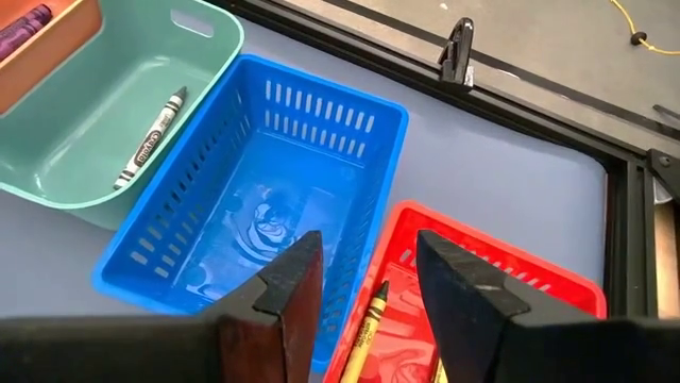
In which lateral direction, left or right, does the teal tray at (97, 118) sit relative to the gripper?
left
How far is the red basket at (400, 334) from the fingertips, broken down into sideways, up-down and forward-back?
right: 0.025 metres; down: 0.094 metres; forward: 0.064 metres
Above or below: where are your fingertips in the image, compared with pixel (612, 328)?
above
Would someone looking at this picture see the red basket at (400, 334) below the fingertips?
yes
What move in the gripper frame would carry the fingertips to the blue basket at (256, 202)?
left: 0.066 metres; down: 0.032 metres; forward: 0.116 metres
